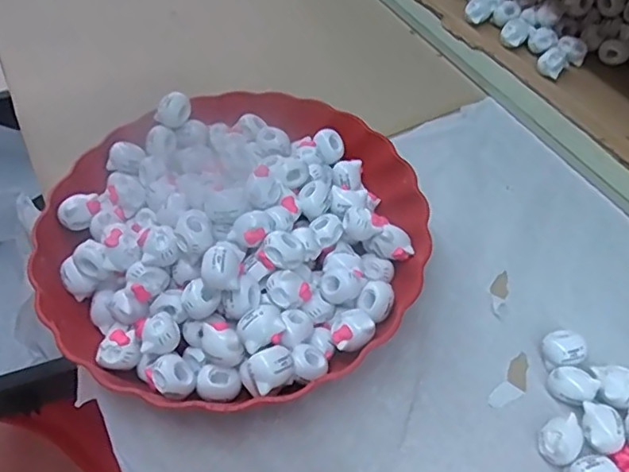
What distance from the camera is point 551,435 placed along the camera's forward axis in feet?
1.01

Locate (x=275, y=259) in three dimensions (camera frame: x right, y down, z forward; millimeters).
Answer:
(-22, 13, 327)

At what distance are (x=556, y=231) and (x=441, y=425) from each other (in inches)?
6.74

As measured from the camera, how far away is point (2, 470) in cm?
104.9

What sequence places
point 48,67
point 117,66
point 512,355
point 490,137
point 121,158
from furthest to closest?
point 117,66
point 48,67
point 490,137
point 121,158
point 512,355

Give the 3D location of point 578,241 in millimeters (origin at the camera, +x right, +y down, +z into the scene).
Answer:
(186, 4, 404)

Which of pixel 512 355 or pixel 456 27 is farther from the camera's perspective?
pixel 456 27

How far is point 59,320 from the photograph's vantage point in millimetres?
328

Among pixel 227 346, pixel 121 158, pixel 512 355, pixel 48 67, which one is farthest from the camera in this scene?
pixel 48 67

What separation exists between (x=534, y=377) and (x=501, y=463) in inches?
2.28

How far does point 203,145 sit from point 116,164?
0.209 ft

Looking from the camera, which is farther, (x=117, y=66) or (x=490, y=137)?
(x=117, y=66)

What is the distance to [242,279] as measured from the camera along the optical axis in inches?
12.67

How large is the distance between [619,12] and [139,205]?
17.58 inches

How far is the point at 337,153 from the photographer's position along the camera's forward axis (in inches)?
16.68

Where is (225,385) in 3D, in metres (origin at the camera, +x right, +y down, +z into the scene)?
(-0.050, 0.083, 0.319)

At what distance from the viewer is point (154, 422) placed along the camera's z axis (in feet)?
1.05

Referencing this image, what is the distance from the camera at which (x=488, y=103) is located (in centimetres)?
49.5

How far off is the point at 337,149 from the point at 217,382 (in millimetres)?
193

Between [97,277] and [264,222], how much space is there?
10.9 centimetres

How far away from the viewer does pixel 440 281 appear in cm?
38.2

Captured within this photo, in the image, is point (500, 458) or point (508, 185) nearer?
point (500, 458)
